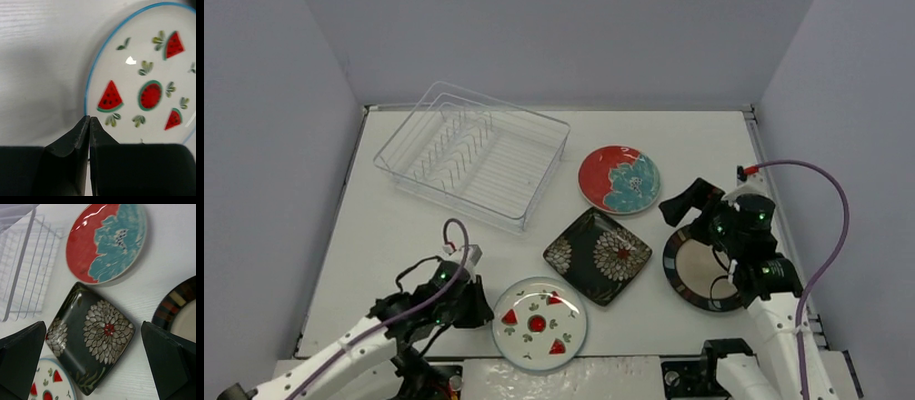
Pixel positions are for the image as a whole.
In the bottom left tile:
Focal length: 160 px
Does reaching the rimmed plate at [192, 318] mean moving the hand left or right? right
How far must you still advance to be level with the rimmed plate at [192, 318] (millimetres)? ~70 millimetres
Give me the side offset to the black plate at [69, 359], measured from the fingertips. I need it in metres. 0.056 metres left
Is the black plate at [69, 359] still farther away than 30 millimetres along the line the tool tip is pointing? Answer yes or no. yes
